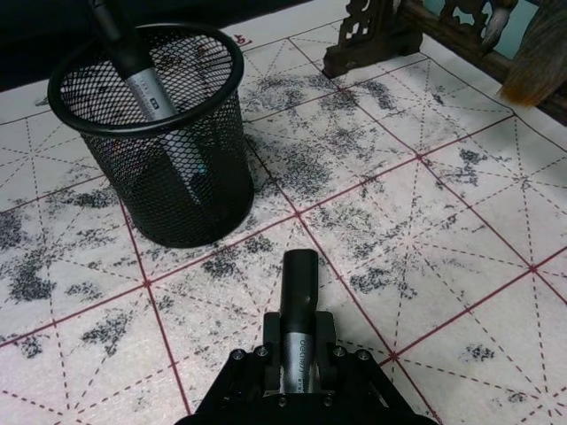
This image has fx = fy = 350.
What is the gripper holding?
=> A black and silver marker
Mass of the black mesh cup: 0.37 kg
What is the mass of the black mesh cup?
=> 0.37 kg
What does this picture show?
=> A gripper holds a marker over a red-gridded white sheet, near a black mesh cup with another marker inside and a carved wooden stand.
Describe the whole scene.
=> A black mesh cup with a marker in it stands on a white surface printed with red grid lines and dashed guide lines, covered in patchy dark marks. In the foreground a black gripper has a black and silver marker between its jaws. At the top right are a carved dark wooden stand and some brush bristles.
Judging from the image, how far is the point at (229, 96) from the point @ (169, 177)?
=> around 2.0 in
